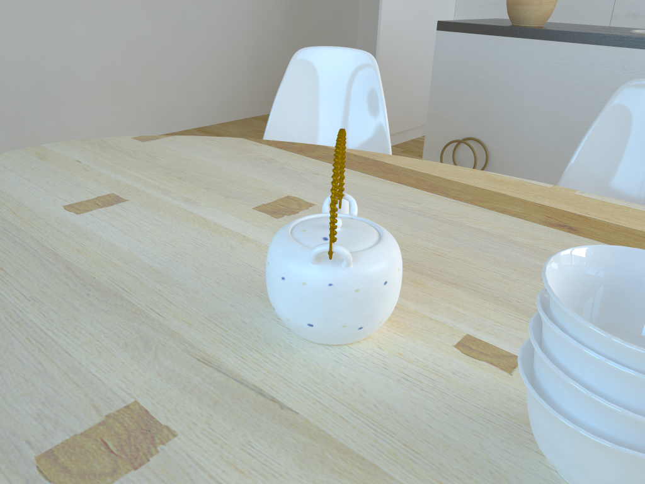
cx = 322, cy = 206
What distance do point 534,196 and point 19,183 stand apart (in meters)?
0.93

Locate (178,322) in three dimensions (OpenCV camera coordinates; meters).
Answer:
(-0.16, 0.13, 0.61)

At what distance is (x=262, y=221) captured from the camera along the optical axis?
87cm

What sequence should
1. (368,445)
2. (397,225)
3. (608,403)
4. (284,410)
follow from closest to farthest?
(608,403), (368,445), (284,410), (397,225)

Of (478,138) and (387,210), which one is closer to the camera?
(387,210)

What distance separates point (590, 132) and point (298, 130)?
0.83 meters

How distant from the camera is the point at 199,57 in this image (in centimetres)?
419

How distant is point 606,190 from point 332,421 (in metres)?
1.18

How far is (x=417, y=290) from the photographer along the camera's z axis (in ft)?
2.28

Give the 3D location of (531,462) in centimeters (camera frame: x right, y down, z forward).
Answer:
(17, 20, 45)

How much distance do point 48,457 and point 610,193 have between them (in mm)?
1356

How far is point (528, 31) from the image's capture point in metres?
2.15

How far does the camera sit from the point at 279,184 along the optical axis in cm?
103

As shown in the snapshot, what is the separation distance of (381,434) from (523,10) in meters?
2.13

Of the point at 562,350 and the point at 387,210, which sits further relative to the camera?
the point at 387,210

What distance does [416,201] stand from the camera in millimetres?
982

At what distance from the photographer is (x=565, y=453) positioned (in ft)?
1.29

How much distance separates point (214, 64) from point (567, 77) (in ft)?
9.47

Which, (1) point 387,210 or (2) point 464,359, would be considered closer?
(2) point 464,359

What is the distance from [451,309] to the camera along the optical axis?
656 millimetres

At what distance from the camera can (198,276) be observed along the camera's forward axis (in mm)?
705

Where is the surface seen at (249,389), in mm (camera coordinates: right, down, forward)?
(-67, 168, 512)

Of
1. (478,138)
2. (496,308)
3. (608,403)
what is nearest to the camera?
(608,403)
